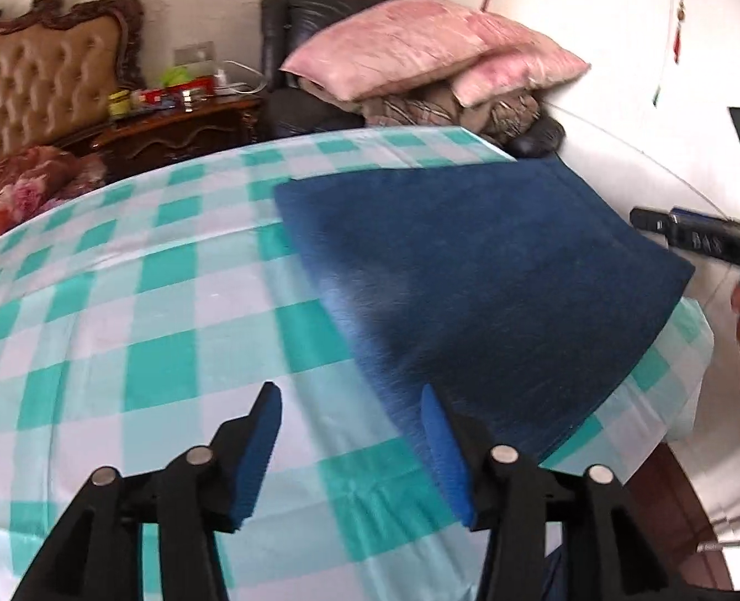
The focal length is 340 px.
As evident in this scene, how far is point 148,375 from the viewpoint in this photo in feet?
0.58

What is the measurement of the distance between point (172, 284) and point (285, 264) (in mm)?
94

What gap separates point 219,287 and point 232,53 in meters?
1.39

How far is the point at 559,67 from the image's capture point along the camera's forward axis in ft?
2.36

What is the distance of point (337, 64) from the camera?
655mm

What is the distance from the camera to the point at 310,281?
245 millimetres

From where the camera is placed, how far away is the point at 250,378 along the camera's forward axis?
0.602 ft

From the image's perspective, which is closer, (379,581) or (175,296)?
(379,581)

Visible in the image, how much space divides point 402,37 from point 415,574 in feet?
2.98

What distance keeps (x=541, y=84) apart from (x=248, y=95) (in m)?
0.95

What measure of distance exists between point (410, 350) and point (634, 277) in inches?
8.01

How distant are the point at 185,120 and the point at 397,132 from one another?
741 mm

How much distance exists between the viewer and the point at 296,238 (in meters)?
0.24

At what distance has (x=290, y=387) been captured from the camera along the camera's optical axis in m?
0.18

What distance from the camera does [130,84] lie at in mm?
882

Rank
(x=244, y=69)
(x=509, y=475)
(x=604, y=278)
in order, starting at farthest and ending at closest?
(x=244, y=69)
(x=604, y=278)
(x=509, y=475)

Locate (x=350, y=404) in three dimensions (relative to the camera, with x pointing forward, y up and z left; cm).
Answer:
(17.7, -5.6, 1.0)

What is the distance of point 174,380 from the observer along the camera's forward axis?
0.18 meters

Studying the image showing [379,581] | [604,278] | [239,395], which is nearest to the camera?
[379,581]

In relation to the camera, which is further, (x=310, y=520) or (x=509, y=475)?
(x=310, y=520)

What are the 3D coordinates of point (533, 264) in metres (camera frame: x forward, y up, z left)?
(0.218, 0.025, -0.114)

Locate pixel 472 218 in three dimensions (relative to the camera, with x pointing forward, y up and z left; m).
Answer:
(0.251, 0.063, -0.080)

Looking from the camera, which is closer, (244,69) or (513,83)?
(513,83)
